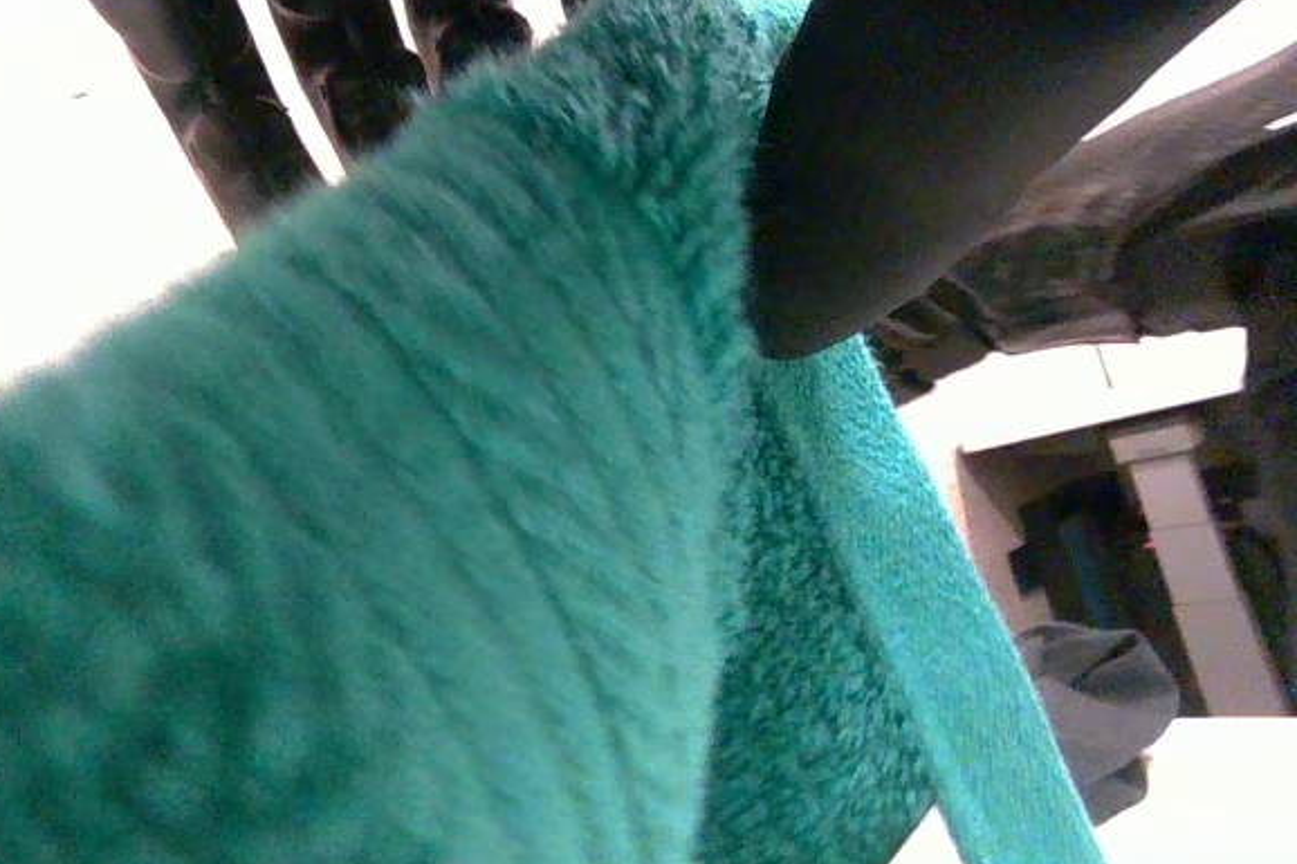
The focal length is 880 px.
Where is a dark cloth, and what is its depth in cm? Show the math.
Pixel: (1105, 685)
Opposite edges: (1081, 627), (1146, 784)
Size in pixels = sqrt((1146 - 1081)**2 + (784 - 627)**2) = 170 px
Physical size ~ 8.6 cm
Distance = focal length * physical size / size in pixels = 880 * 8.6 / 170 = 44.5 cm
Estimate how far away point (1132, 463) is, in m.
1.388
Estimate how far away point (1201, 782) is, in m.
0.391
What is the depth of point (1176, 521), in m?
1.342
